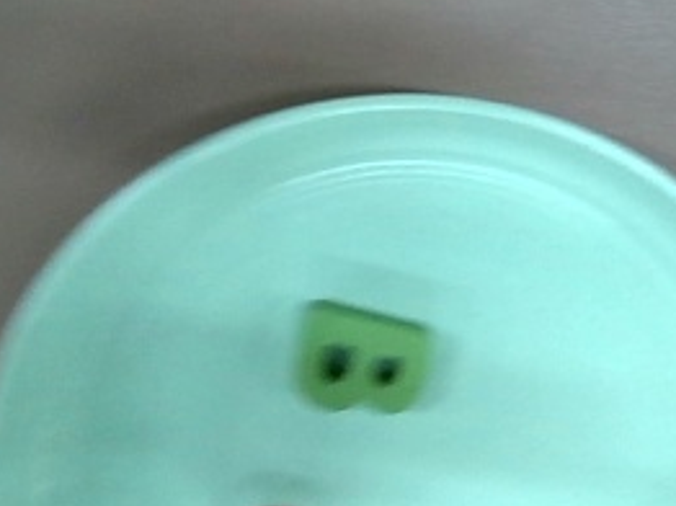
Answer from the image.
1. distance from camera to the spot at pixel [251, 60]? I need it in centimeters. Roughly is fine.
23 centimeters
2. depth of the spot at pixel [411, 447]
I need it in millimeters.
248 millimeters
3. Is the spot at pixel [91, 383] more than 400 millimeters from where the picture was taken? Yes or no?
no
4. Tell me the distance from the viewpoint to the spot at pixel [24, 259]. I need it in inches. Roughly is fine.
10 inches
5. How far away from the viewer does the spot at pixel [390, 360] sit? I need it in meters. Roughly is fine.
0.24 meters
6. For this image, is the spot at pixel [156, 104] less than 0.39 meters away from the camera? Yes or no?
yes
